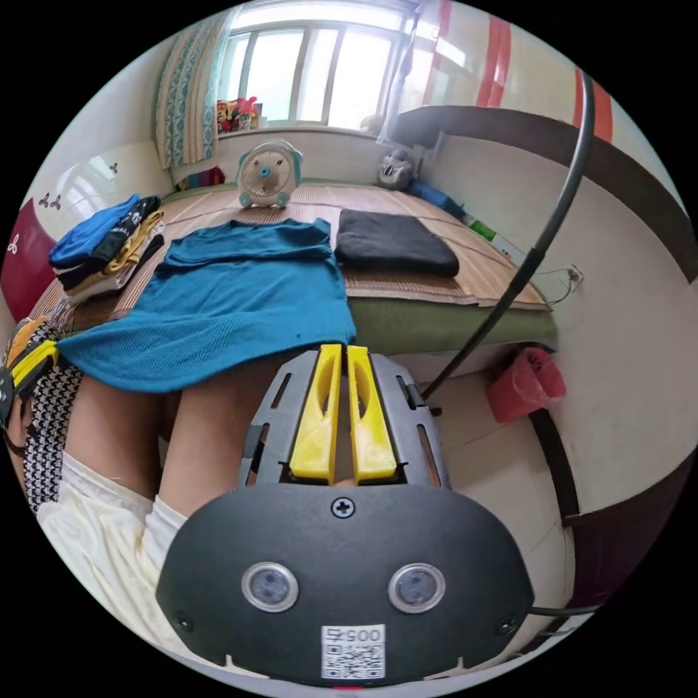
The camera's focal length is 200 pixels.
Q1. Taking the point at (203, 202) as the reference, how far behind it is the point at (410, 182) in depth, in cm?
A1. 53.4

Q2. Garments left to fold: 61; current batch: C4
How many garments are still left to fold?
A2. 61 garments

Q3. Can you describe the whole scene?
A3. This is a fisheye view of a bedroom, with a gripper in the foreground and a person's bare legs and white clothing beside it. A teal top is spread over the edge of a bed, with a stack of folded clothes on the left and a dark folded item on the right. A small fan sits farther back on the bed, near a bright window with patterned curtains.

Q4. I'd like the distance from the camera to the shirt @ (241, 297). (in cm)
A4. 38.3

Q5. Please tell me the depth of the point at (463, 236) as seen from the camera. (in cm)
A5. 83.6

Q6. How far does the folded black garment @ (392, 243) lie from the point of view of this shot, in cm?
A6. 52.7

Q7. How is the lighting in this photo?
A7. The room is well lit, with bright daylight coming through the window.

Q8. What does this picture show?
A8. A gripper with yellow fingers is in front of a bed where a teal knitted top is laid out beside folded clothes.

